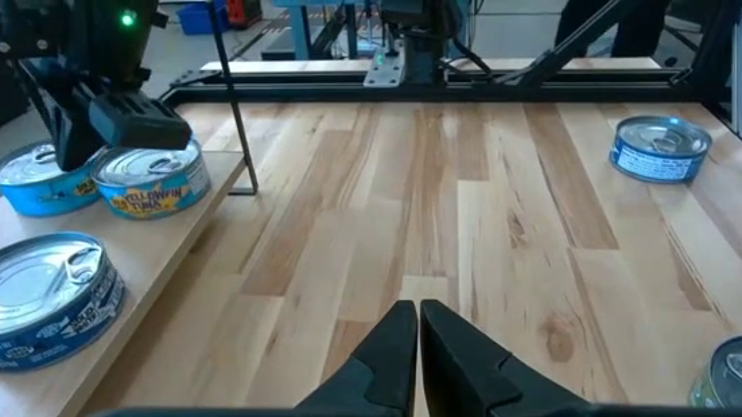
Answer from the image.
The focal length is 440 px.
Question: Before grasping the blue-label tin at (661, 147), what lateral and vertical alignment move is needed?
A. 26.8 centimeters right / 0.1 centimeters up
B. 26.8 centimeters left / 0.1 centimeters up
Answer: A

Question: Distance between end-effector fingertips and the blue-labelled tin at (38, 296)?
A. 5.1 centimeters
B. 14.3 centimeters
C. 8.5 centimeters
D. 24.0 centimeters
Answer: D

Question: From the fingertips, how far forward (along the gripper axis) is the blue-label tin at (661, 147)?
A. 55.3 centimeters
B. 34.4 centimeters
Answer: B

